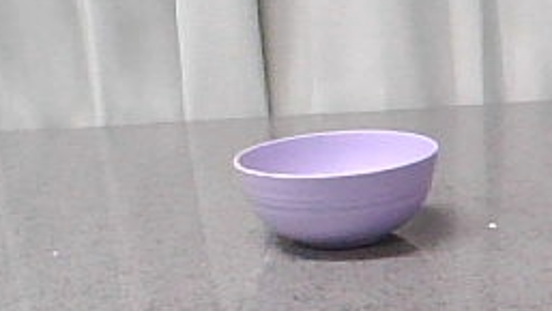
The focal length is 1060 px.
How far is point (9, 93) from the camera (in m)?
1.179
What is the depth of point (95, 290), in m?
0.636
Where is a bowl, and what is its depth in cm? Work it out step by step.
Position in the image: (333, 191)
Edge pixels: (248, 196), (430, 182)
Span in pixels = sqrt((430 - 248)^2 + (196 - 182)^2) = 183 px
Real span ≈ 11.3 cm
Depth = focal length * real span / span in pixels = 1060 * 11.3 / 183 = 65.5 cm
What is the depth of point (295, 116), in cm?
115.7
